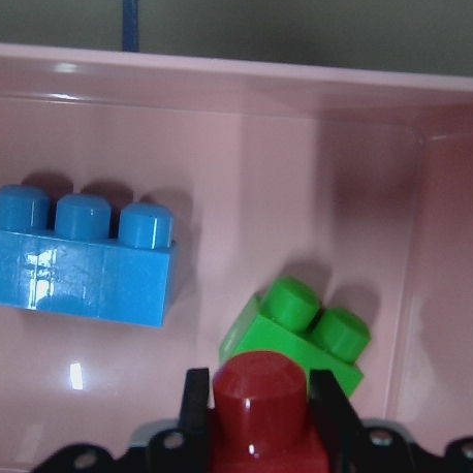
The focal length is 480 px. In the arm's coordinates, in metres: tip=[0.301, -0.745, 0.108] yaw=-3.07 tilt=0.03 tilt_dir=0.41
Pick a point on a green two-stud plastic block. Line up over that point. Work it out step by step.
Green two-stud plastic block: at (286, 322)
Where the gripper would land: (260, 399)
Gap right in the image ≈ 0.016 m
Gap up in the image ≈ 0.002 m
Image right, in the arm's axes = (cos(yaw), sin(yaw)) = (cos(-3.07), sin(-3.07)) = (-0.997, -0.072)
Image up, in the arm's axes = (-sin(yaw), cos(yaw)) = (0.072, -0.997)
Move = gap right · image right + gap up · image up = 0.016 · (-0.997, -0.072) + 0.002 · (0.072, -0.997) = (-0.016, -0.003) m
Target = tip + move = (0.301, -0.745) + (-0.016, -0.003) = (0.285, -0.748) m
Distance to move = √((-0.016)² + (-0.003)²) = 0.016 m
Lined up already (within 0.02 m)? 0.016 < 0.02, so yes
